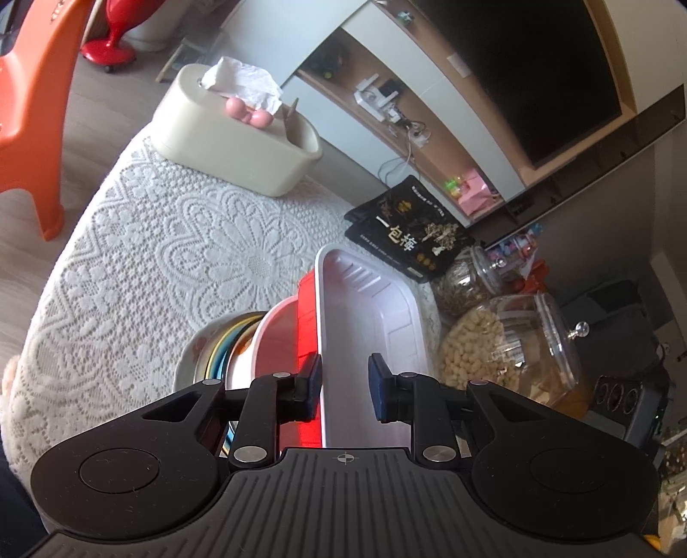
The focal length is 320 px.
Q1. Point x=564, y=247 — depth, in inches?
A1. It's roughly 108.0 in from the lens.

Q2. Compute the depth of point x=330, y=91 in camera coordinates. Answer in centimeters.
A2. Close to 149.0 cm.

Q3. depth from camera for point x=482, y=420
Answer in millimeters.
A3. Maybe 75 mm.

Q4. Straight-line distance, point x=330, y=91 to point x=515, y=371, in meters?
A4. I get 1.579 m.

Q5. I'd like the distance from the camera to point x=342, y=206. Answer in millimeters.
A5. Roughly 630 mm.

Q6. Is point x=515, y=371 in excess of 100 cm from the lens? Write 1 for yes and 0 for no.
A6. 0

